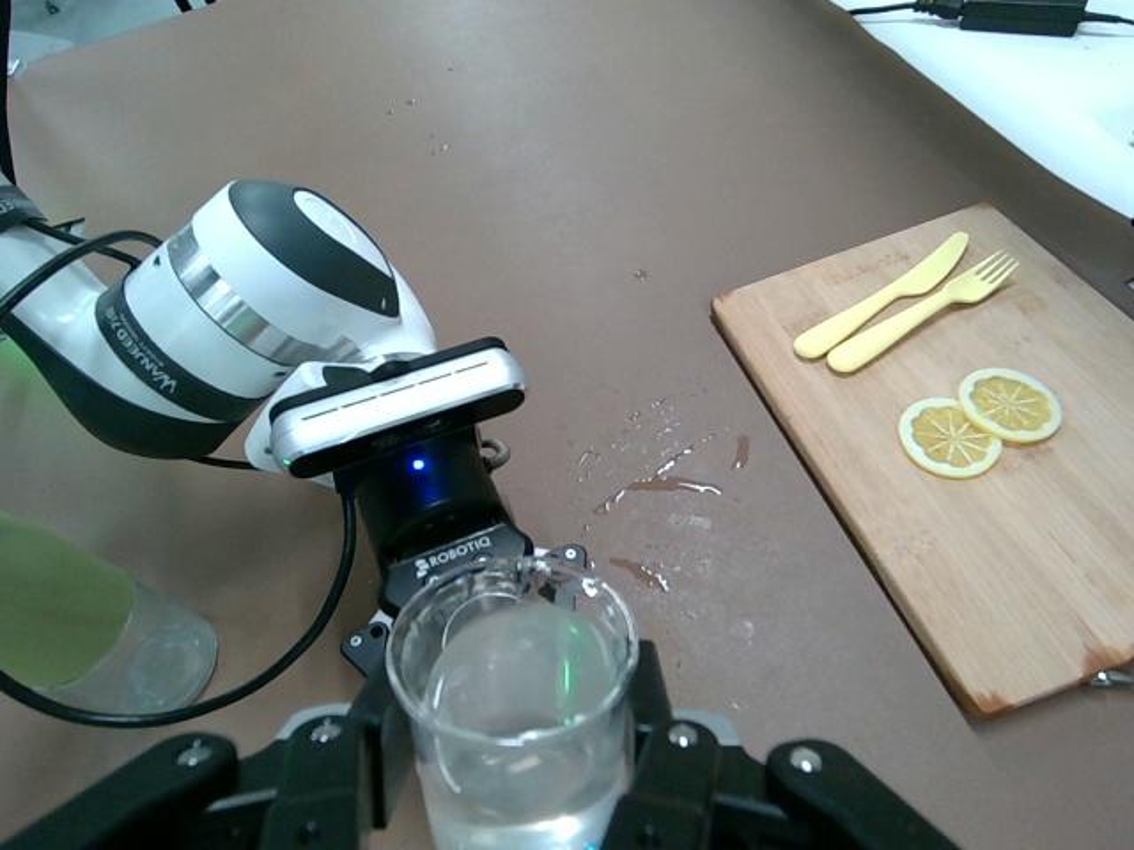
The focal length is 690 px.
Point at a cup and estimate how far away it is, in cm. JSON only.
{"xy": [514, 650], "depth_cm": 15.5}
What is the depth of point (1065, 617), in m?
0.356
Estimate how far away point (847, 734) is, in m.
0.358
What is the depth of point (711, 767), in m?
0.108
